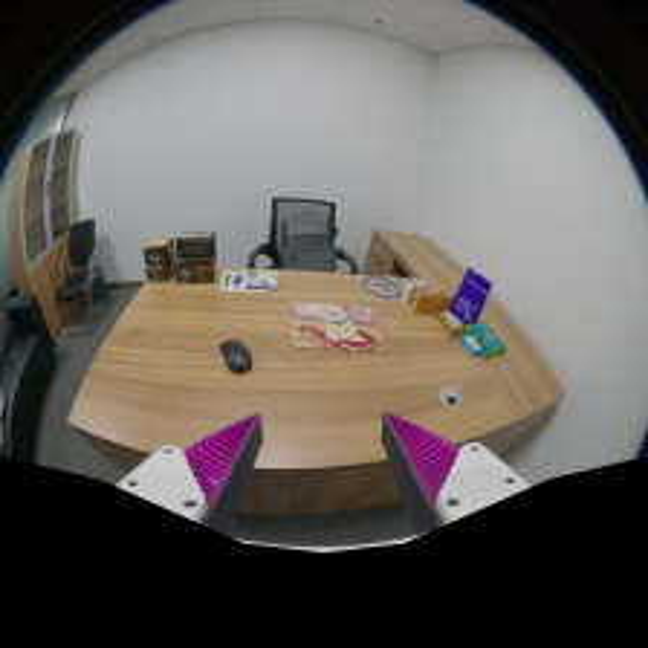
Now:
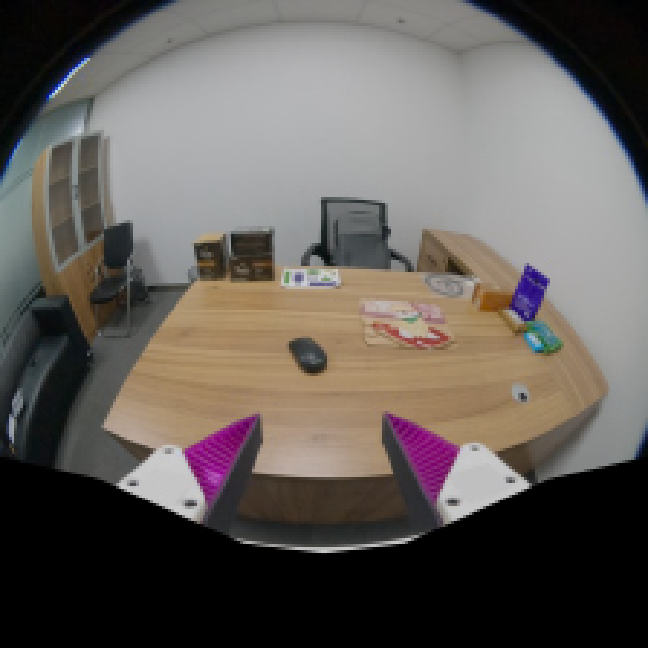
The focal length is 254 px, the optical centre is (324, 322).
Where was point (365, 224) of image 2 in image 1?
[313, 224]
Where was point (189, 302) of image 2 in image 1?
[138, 304]
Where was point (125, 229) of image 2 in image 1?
[88, 227]
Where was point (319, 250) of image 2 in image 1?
[267, 250]
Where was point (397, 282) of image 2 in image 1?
[333, 284]
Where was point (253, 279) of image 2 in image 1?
[196, 282]
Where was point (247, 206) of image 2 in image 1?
[202, 205]
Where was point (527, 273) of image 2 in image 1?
[469, 276]
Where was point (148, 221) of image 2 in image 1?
[112, 218]
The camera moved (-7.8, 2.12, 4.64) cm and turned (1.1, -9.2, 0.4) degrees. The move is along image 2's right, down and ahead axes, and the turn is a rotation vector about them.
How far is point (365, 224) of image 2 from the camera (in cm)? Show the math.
Same point in image 1: (313, 224)
Lens distortion: too large to triangulate
Estimated depth: about 142.7 cm
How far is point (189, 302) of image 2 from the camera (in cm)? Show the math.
Same point in image 1: (138, 304)
Lens distortion: too large to triangulate
Estimated depth: about 70.8 cm
